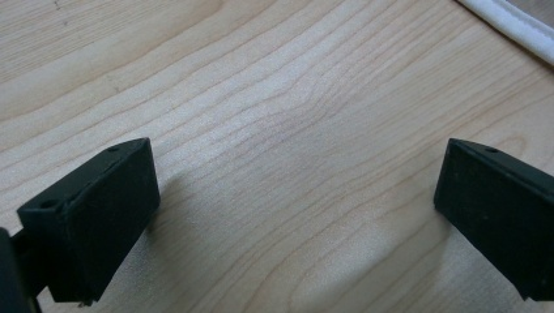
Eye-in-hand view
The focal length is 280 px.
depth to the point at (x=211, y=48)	12 centimetres
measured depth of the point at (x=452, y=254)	9 centimetres
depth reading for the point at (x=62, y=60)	12 centimetres
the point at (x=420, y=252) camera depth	9 centimetres
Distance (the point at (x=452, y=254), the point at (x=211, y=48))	12 centimetres
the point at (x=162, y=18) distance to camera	13 centimetres
